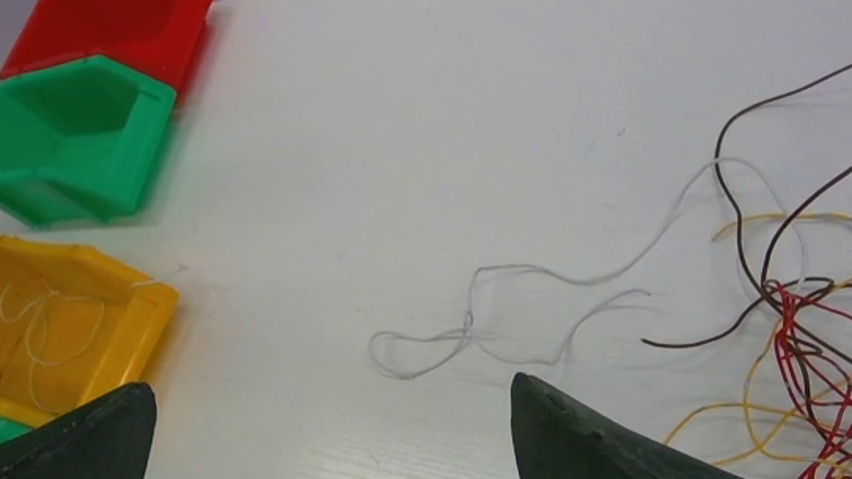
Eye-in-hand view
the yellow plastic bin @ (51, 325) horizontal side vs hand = left
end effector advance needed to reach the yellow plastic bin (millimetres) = 243
